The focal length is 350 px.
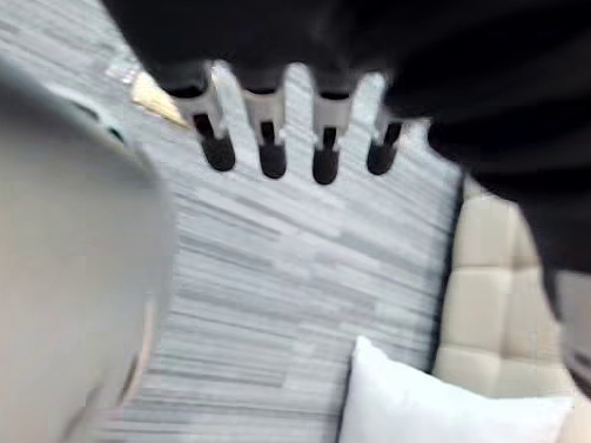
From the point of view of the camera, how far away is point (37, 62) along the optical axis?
50.5 cm

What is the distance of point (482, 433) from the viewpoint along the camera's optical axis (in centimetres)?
52.3

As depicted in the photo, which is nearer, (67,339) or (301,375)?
(67,339)

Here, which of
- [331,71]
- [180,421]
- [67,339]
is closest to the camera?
[331,71]

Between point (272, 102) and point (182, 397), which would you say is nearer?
point (272, 102)

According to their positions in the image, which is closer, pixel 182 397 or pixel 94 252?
pixel 94 252

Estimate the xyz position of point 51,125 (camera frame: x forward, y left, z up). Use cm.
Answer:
(16.6, 10.6, 4.1)

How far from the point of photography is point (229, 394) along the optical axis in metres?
0.574

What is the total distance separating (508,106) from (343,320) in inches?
25.81

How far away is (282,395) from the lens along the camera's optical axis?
62.0 centimetres

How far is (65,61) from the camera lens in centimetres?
52.1

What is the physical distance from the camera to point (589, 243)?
10.9cm

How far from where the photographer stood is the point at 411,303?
2.612 ft

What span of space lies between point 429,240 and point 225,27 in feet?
2.791

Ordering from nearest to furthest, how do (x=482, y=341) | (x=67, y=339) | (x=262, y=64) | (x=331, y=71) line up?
(x=262, y=64), (x=331, y=71), (x=67, y=339), (x=482, y=341)

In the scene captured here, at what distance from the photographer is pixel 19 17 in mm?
503

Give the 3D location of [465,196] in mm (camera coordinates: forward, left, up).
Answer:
(909, -448, 65)

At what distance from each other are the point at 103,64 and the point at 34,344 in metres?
0.506

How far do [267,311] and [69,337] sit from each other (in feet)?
1.565

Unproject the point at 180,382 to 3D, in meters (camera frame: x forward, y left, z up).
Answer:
(0.540, 0.175, -0.247)

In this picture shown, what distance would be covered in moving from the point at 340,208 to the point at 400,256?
0.638 ft

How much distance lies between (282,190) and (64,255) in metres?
0.518

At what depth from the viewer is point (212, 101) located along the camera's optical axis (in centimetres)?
15.6
